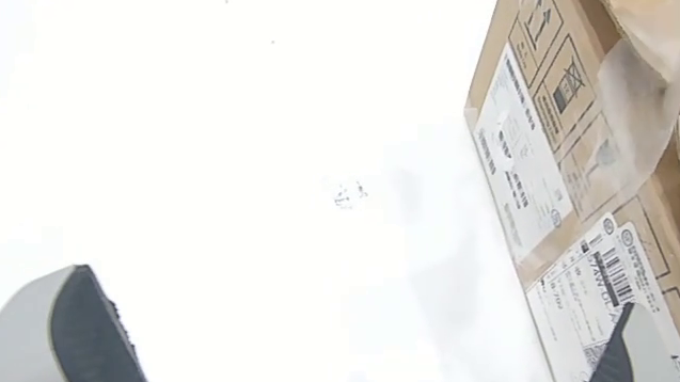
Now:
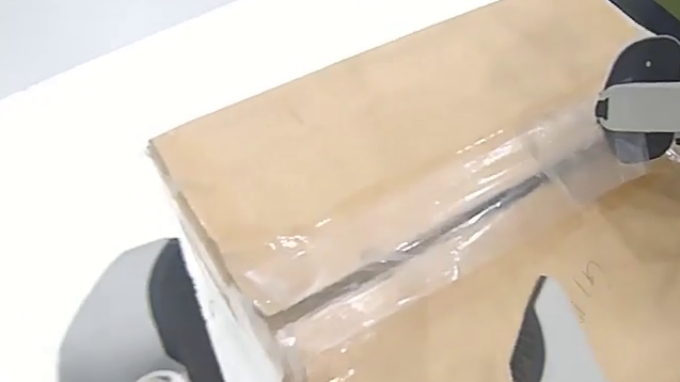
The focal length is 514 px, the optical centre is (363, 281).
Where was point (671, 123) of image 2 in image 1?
out of view
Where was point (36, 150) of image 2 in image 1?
out of view
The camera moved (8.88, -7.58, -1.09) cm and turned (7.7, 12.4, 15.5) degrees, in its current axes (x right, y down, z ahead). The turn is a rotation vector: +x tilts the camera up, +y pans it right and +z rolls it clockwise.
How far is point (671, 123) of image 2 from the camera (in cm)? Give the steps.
In image 1: out of view, so can't triangulate
Depth: about 22.7 cm
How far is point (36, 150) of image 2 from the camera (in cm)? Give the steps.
In image 1: out of view, so can't triangulate
Depth: about 42.6 cm
